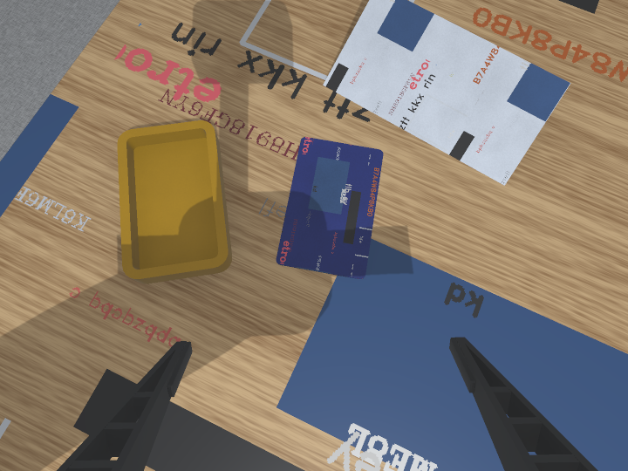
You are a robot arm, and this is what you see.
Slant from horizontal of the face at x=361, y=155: 0°
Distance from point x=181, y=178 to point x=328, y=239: 3.9in
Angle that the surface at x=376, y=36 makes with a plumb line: 66°
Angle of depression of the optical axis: 74°
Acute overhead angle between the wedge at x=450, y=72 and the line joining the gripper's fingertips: 33°
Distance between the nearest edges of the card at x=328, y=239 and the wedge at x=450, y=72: 0.8in
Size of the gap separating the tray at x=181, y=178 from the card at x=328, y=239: 1.0in
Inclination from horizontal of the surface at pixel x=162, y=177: 0°
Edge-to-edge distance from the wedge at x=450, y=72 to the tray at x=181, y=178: 3.1in
